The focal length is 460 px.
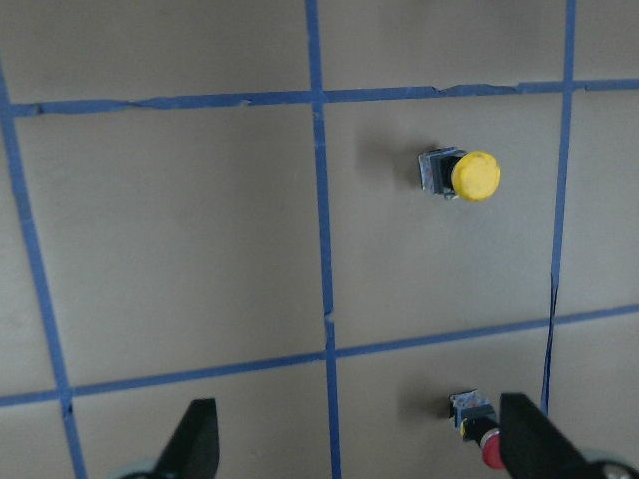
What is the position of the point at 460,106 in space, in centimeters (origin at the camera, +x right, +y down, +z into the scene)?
(12.6, -11.9, 41.5)

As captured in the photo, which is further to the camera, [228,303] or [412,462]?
[412,462]

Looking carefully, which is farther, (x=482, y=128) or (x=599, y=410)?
(x=599, y=410)

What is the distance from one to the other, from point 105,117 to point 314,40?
0.17 m

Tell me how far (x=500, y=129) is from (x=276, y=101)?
20.8 cm

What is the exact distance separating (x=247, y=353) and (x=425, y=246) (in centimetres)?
19.7

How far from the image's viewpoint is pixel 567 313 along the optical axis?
49.9 centimetres

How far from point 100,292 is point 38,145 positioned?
126 millimetres

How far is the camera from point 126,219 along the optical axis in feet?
1.25

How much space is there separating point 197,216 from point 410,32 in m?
0.24

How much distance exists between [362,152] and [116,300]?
248mm

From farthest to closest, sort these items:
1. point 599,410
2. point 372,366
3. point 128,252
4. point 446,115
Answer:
point 599,410 > point 372,366 > point 446,115 > point 128,252

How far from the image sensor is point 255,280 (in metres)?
0.42

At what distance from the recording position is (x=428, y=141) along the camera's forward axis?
0.42m

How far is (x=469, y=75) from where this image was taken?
40.9cm

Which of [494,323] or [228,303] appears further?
[494,323]

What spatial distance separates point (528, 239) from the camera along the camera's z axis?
0.47 m

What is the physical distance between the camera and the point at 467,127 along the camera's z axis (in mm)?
422

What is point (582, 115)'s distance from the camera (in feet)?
1.45

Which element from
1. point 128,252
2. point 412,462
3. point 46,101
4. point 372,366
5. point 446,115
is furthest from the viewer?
point 412,462

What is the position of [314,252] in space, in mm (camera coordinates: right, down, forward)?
(-5, 12, 423)

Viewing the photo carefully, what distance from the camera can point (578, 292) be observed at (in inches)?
19.46

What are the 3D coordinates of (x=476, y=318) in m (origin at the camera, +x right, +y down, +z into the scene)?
(0.162, 0.081, 0.478)
